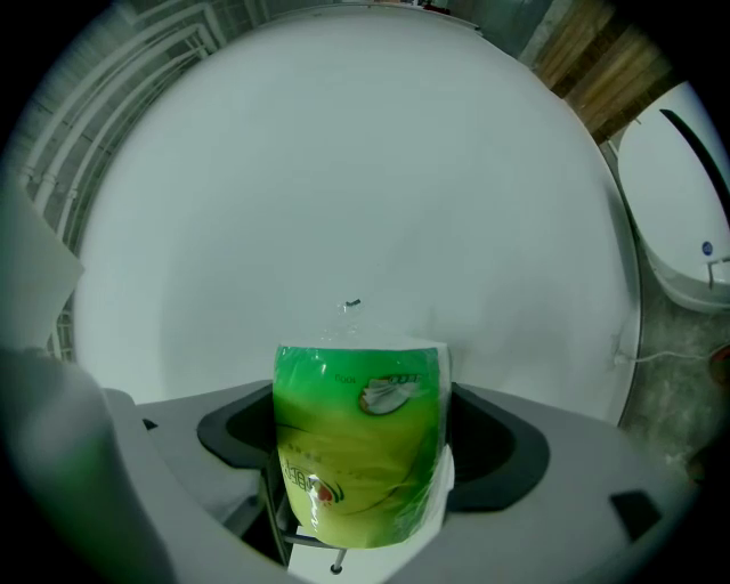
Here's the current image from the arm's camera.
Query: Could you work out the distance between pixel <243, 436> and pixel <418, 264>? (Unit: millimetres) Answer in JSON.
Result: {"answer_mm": 170}
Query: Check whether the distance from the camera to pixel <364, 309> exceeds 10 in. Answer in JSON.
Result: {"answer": false}
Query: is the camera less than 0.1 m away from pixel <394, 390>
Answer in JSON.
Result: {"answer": true}
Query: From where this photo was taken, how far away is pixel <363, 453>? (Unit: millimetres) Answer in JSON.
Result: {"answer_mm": 58}
